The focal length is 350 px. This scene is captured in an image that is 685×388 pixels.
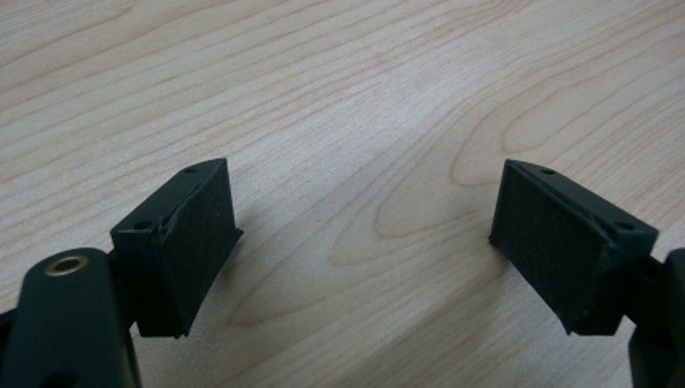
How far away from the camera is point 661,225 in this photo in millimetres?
104

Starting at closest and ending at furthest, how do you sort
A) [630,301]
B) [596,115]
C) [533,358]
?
[630,301] → [533,358] → [596,115]

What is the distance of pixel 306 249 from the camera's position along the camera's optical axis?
101 millimetres

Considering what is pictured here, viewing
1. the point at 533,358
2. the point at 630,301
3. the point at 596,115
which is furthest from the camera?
the point at 596,115

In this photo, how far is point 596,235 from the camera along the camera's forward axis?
0.201 feet

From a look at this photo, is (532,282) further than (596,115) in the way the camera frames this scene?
No

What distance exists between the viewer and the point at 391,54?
130 millimetres

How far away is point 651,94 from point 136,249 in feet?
0.543

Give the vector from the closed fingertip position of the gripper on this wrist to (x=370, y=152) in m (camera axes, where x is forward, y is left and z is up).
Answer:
(0.006, -0.004, 0.009)

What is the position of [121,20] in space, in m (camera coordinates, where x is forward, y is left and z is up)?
(0.136, 0.087, 0.068)

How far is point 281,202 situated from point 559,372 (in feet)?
0.285

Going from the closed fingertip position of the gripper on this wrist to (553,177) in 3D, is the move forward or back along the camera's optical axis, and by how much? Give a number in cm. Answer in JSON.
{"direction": "back", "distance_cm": 3.0}

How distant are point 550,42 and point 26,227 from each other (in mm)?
189

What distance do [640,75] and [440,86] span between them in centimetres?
7.5

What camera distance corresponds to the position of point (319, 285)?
0.317 ft

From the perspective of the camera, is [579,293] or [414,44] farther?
[414,44]

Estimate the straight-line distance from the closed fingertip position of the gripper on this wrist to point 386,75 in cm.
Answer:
4.4

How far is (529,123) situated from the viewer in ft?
0.388

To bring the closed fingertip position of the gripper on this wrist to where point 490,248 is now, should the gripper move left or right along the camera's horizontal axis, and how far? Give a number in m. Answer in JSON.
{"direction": "right", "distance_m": 0.038}

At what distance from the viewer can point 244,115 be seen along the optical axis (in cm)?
11.9

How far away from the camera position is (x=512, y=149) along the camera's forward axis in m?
0.114

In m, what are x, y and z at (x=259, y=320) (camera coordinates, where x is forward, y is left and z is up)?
(0.093, 0.022, -0.033)

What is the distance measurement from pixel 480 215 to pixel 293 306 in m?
0.060

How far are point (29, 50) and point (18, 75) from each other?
11mm

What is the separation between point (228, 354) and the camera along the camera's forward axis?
0.292 ft

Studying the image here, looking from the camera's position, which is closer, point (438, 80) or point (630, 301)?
point (630, 301)

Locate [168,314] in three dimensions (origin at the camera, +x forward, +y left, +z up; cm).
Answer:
(6.6, 3.3, -2.3)
